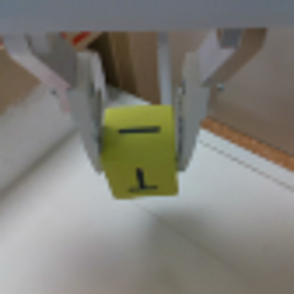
The yellow block at pixel (138, 155) width (mm)? Roughly is fine. Digits only.
Answer: 39
